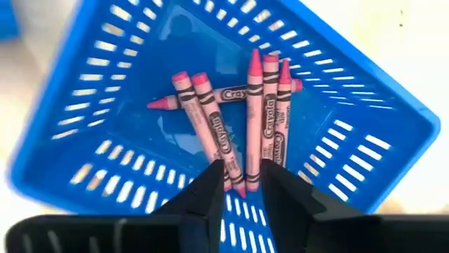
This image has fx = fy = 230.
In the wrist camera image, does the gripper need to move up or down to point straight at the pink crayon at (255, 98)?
up
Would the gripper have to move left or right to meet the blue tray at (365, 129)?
right
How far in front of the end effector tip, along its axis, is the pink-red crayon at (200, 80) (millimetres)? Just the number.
23
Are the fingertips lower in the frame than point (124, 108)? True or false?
True.
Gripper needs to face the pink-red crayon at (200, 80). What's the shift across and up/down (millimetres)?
23 to the left; 37 up
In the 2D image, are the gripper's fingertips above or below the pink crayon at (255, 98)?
Below.
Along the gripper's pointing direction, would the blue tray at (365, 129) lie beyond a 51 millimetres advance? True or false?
False.
